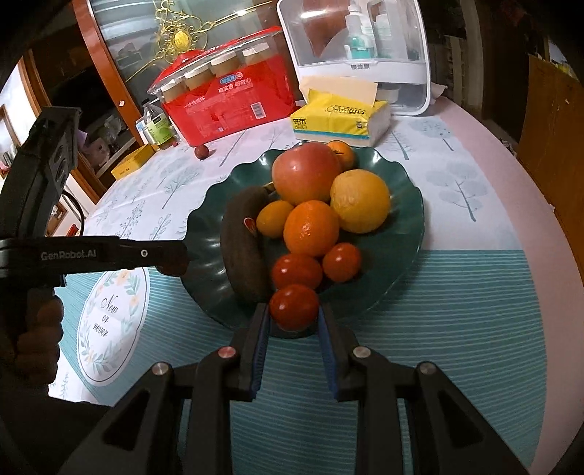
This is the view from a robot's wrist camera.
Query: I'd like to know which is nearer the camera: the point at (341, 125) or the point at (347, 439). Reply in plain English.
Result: When the point at (341, 125) and the point at (347, 439) are compared by distance to the camera, the closer is the point at (347, 439).
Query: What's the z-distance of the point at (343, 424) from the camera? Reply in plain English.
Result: The estimated depth of the point at (343, 424) from the camera is 11.0cm.
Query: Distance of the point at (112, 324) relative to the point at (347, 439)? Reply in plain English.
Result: The actual distance between the point at (347, 439) and the point at (112, 324) is close to 29.3cm.
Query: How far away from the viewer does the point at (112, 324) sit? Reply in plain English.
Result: From the look of it, the point at (112, 324) is 21.1cm from the camera.
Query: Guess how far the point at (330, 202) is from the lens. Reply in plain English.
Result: The point at (330, 202) has a depth from the camera of 19.7cm.
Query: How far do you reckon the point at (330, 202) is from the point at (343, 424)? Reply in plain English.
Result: From the point at (330, 202) to the point at (343, 424) it is 17.8cm.
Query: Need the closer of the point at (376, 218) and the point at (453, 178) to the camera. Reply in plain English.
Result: When the point at (376, 218) and the point at (453, 178) are compared by distance to the camera, the closer is the point at (376, 218).
